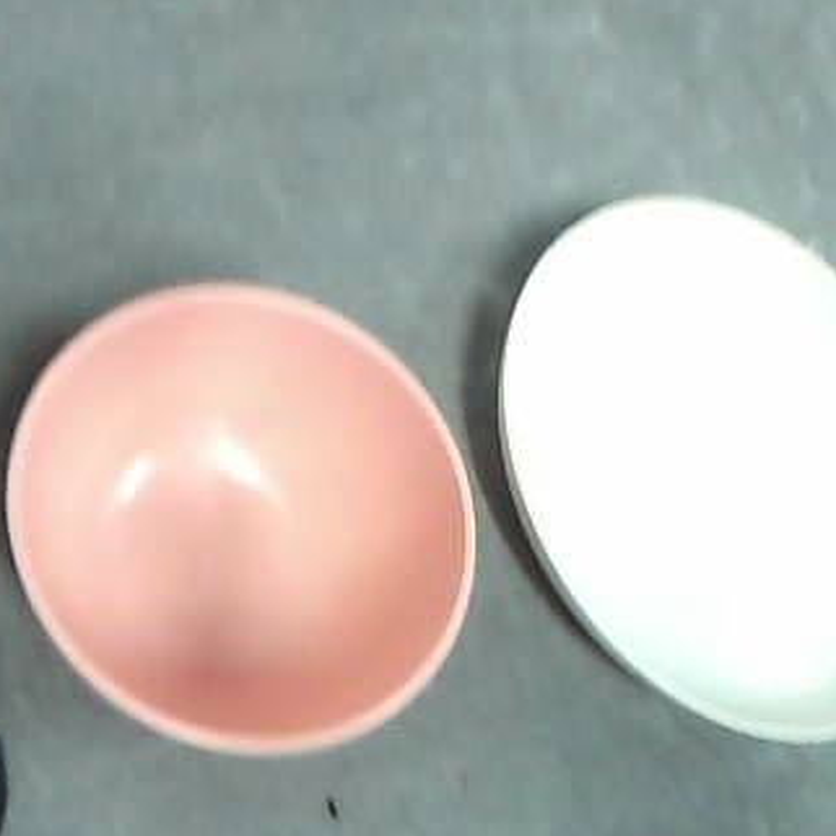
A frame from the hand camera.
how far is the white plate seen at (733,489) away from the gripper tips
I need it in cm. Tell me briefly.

About 33.5 centimetres straight-line.

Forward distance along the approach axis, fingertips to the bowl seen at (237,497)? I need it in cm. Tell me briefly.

The bowl seen at (237,497): 22.0 centimetres.

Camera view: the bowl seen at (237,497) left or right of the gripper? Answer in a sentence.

It's left for the bowl seen at (237,497).

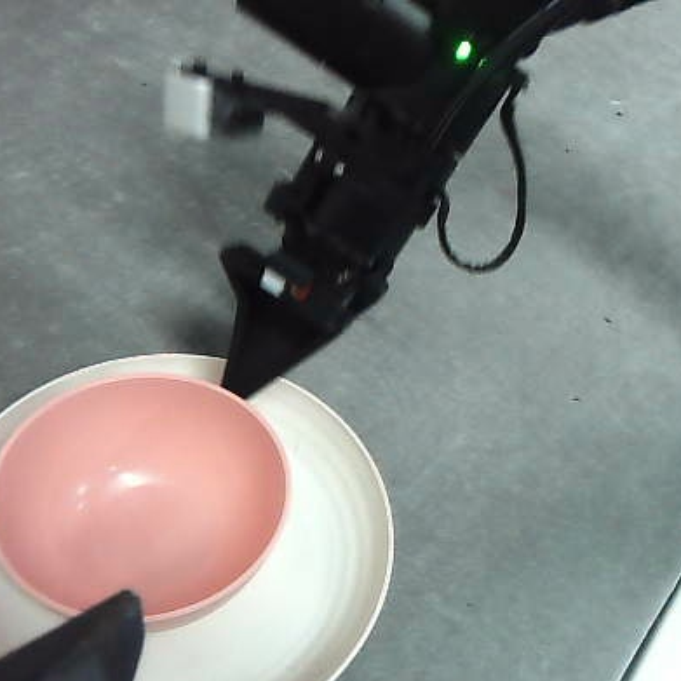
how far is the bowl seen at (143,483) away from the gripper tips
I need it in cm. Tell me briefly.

About 30.2 centimetres straight-line.

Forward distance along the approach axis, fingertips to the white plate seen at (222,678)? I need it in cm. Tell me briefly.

The white plate: 18.4 centimetres.

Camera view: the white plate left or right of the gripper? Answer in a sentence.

It's left for the white plate.

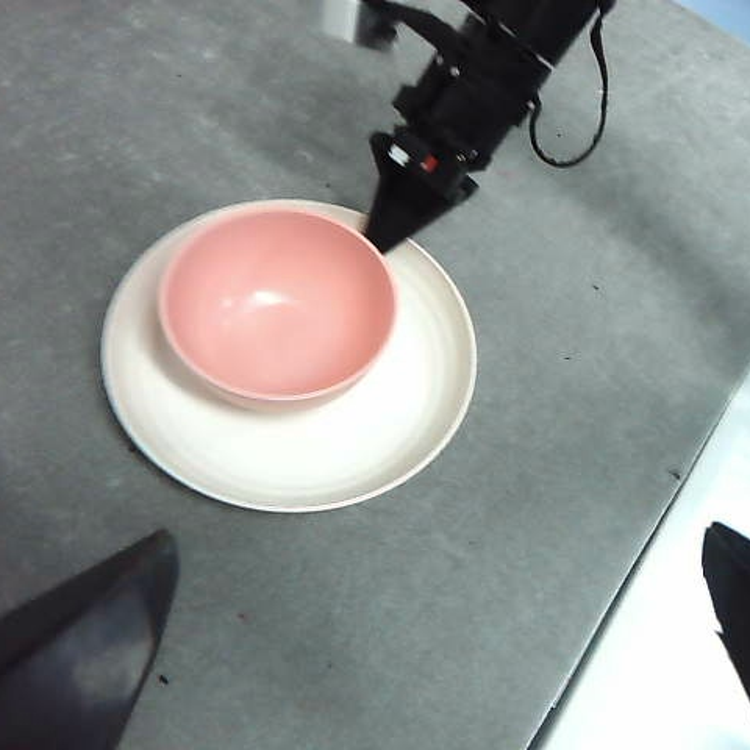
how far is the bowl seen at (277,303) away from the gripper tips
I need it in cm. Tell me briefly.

About 35.3 centimetres straight-line.

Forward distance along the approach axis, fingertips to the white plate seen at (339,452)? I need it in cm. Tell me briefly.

The white plate: 26.2 centimetres.

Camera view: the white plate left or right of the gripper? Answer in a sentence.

It's left for the white plate.

